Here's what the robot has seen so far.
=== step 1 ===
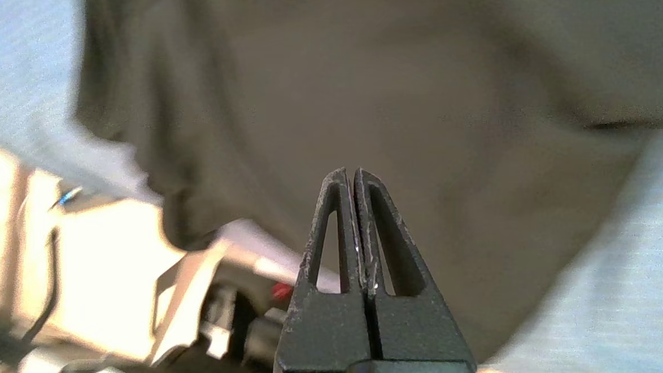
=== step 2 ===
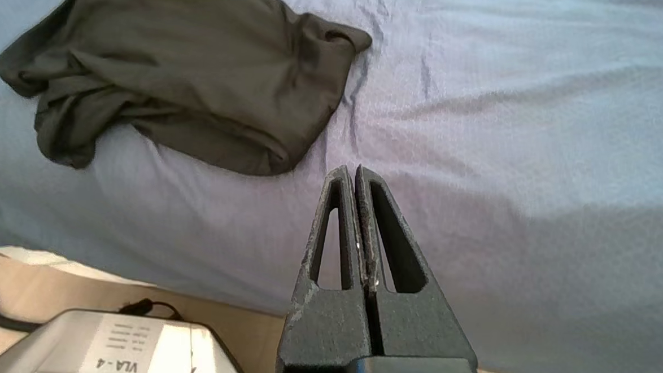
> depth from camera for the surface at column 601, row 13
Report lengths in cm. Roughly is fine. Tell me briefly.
About 41 centimetres from the camera.
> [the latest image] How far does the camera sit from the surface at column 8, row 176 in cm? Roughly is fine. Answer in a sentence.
That's 34 centimetres.
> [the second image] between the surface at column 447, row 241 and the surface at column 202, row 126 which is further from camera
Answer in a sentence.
The surface at column 202, row 126 sits farther back.
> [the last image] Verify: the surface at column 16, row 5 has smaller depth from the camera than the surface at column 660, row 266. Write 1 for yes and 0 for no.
0
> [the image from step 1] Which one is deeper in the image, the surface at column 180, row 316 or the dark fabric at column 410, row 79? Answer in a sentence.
The more distant is the surface at column 180, row 316.
